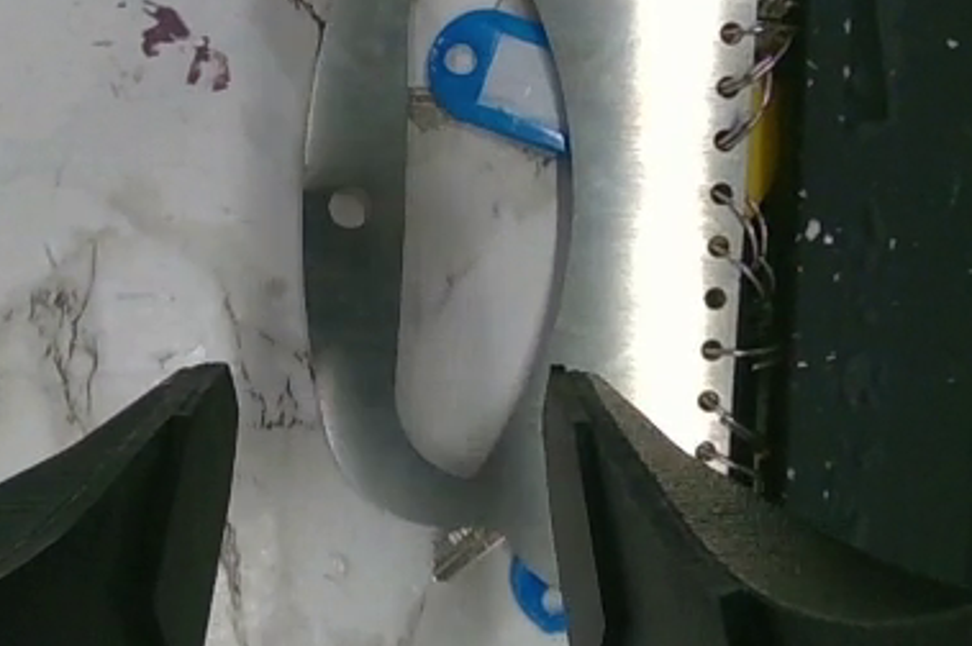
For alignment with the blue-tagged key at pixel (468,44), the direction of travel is right.
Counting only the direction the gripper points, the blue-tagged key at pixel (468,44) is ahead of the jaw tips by 77 mm.
